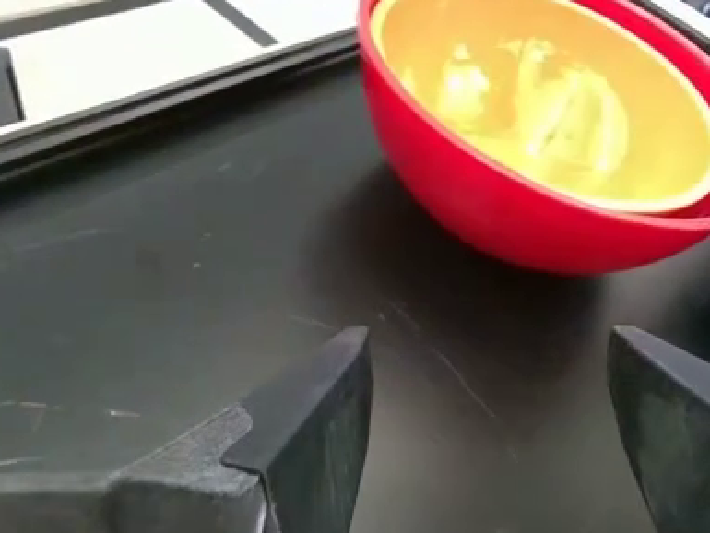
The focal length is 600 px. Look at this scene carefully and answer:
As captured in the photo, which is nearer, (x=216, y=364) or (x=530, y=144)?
(x=216, y=364)

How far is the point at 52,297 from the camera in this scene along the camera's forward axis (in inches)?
11.74

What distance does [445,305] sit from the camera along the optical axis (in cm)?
34.3

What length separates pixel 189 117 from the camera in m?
0.40

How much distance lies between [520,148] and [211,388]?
0.26 m

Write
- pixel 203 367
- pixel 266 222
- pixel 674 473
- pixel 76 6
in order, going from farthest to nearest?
pixel 76 6
pixel 266 222
pixel 203 367
pixel 674 473

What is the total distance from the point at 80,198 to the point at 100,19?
1946 millimetres

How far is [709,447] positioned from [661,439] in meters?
0.01

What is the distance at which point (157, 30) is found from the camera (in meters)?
2.03

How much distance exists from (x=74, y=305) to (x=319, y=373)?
244 millimetres

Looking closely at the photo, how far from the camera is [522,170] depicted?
39.6cm

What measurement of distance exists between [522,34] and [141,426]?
13.12 inches

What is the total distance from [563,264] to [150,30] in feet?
6.67

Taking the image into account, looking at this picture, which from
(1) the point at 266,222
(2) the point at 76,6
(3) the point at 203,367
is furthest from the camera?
(2) the point at 76,6

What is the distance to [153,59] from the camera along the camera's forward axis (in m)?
1.92

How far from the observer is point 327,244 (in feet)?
1.17

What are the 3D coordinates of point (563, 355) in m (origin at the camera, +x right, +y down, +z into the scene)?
(0.122, 0.052, 0.338)

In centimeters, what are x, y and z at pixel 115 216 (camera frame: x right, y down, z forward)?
(-12.6, -2.7, 33.8)

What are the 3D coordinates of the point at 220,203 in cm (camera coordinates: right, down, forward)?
(-7.7, -3.7, 36.0)

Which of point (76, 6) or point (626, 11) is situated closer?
point (626, 11)

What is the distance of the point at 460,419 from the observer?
0.29 meters

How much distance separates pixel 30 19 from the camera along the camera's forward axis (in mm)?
1927
